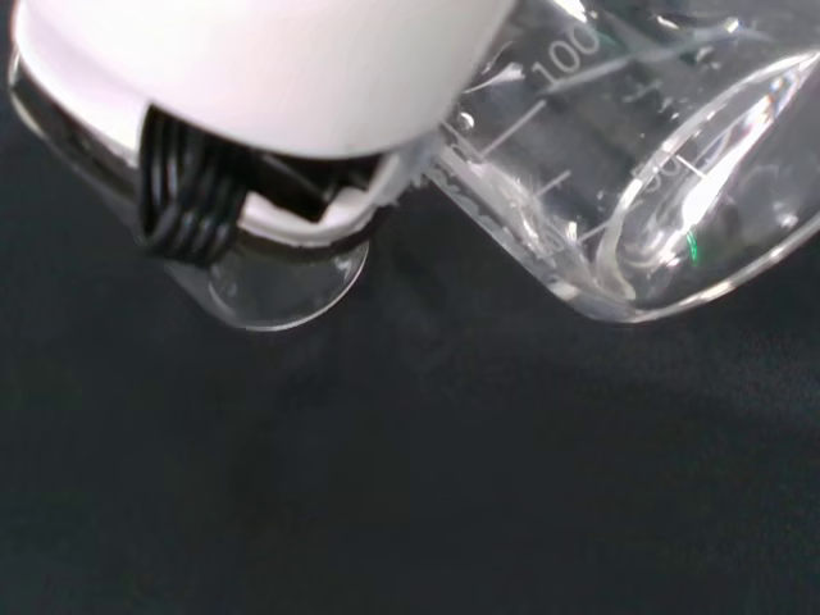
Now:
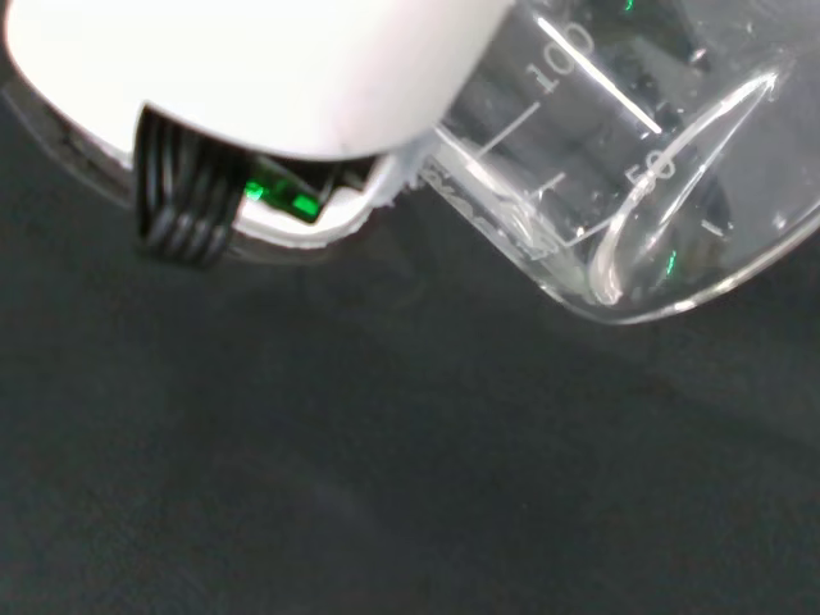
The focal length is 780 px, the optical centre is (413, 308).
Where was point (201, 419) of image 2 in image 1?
[242, 500]
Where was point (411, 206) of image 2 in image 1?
[428, 268]
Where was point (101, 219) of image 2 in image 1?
[145, 328]
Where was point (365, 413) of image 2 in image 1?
[401, 473]
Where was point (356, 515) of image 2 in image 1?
[402, 580]
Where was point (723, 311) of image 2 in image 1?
[771, 317]
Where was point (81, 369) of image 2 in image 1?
[130, 466]
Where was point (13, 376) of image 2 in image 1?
[71, 481]
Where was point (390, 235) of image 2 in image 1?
[409, 297]
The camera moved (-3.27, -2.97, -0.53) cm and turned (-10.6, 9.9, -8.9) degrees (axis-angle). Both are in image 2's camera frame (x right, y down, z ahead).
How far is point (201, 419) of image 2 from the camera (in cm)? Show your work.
Match in image 1: (242, 500)
Lens distortion: small
Without the rotation = (242, 500) rotated by (10.6, -9.9, 8.9) degrees = (82, 319)
Parallax in x = 82 − 201 = -119 px
Pixels from centre = 82 − 413 = -331 px
Depth = (focal length × move right − pixels from centre × move ahead) / parallax = (780 × (-3.27) − (-331) × (-0.53)) / (-119) = (-2550.6 − 175.43) / (-119) = -2726.03 / (-119) = 22.9 cm
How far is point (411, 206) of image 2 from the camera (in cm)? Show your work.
Match in image 1: (428, 268)
Lens distortion: small
Without the rotation = (428, 268) rotated by (10.6, -9.9, 8.9) degrees = (309, 111)
Parallax in x = 309 − 411 = -102 px
Pixels from centre = 309 − 413 = -104 px
Depth = (focal length × move right − pixels from centre × move ahead) / parallax = (780 × (-3.27) − (-104) × (-0.53)) / (-102) = (-2550.6 − 55.12) / (-102) = -2605.72 / (-102) = 25.5 cm
